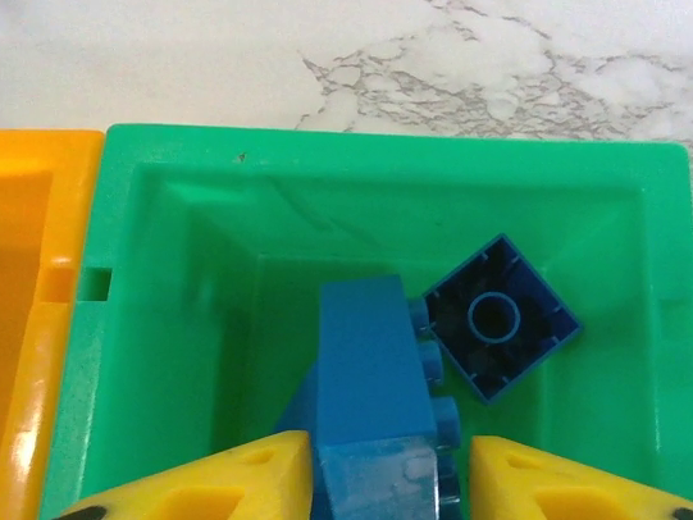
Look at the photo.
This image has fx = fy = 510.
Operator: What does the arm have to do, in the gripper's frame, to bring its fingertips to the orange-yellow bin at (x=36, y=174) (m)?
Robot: 0.077m to the left, 0.044m up and 0.036m forward from the fingertips.
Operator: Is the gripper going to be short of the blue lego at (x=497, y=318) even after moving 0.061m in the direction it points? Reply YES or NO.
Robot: NO
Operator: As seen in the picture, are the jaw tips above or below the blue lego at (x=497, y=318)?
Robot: The jaw tips appear below the blue lego at (x=497, y=318) in the picture.
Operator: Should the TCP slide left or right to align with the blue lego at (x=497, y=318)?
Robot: Right for the blue lego at (x=497, y=318).
